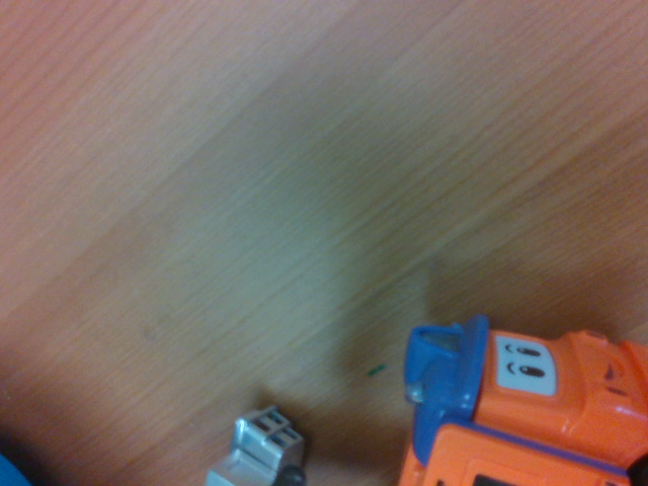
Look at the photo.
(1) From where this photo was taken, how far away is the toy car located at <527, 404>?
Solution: 3.8 inches from the camera.
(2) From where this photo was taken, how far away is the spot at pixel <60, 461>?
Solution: 6.8 inches from the camera.
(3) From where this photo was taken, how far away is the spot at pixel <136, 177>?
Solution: 5.6 inches from the camera.
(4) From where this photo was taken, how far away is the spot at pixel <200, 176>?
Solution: 5.5 inches from the camera.
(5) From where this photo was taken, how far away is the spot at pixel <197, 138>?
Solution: 5.4 inches from the camera.
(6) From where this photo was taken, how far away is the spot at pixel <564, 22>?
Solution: 4.8 inches from the camera.
